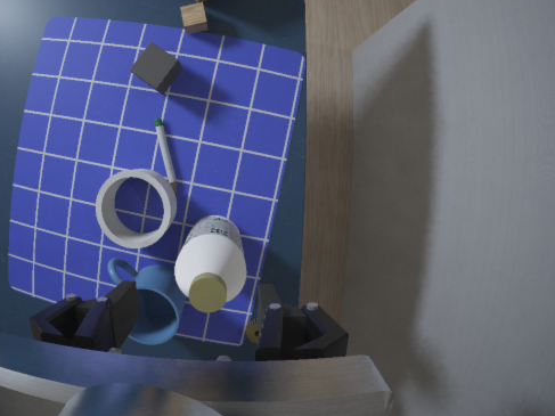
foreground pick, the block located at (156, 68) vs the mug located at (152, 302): the block
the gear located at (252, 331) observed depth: 17 inches
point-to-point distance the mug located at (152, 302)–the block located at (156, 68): 12 inches
